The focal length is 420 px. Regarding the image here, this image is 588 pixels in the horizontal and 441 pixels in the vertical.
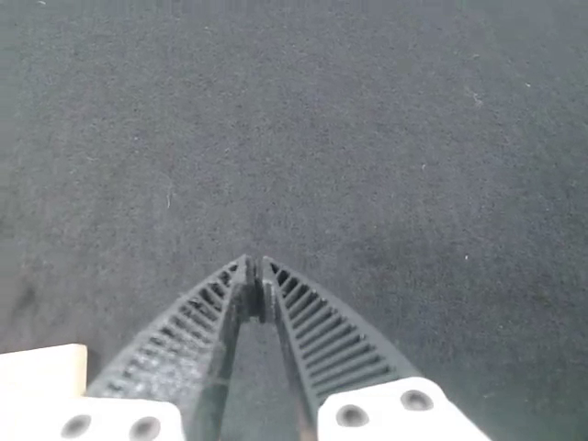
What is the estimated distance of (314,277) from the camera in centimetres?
18.5

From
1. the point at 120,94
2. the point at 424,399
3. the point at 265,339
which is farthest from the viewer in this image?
the point at 120,94

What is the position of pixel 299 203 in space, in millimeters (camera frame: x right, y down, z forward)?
(5, -5, 199)

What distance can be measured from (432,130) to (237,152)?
0.322 ft

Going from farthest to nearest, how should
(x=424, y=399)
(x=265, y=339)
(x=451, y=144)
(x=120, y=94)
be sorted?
(x=120, y=94)
(x=451, y=144)
(x=265, y=339)
(x=424, y=399)

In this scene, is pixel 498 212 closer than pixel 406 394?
No

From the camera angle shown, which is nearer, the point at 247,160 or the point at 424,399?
the point at 424,399

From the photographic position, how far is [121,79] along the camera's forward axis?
237 mm

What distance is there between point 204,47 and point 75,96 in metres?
0.077

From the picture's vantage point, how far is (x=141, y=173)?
8.37 inches

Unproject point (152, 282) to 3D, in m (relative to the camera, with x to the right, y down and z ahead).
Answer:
(-0.062, 0.031, 0.190)

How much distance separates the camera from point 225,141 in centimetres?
21.5

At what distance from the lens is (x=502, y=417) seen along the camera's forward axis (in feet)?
0.522

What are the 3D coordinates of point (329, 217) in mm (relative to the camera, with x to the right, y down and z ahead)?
(19, 2, 195)

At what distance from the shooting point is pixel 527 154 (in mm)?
199

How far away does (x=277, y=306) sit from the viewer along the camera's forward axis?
112mm

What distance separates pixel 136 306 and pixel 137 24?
0.560ft

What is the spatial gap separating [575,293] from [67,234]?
229mm

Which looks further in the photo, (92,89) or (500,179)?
(92,89)

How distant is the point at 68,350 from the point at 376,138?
170 mm

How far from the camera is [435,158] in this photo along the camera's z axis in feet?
0.664

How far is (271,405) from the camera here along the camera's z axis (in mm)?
167

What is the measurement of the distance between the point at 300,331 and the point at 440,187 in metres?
0.125
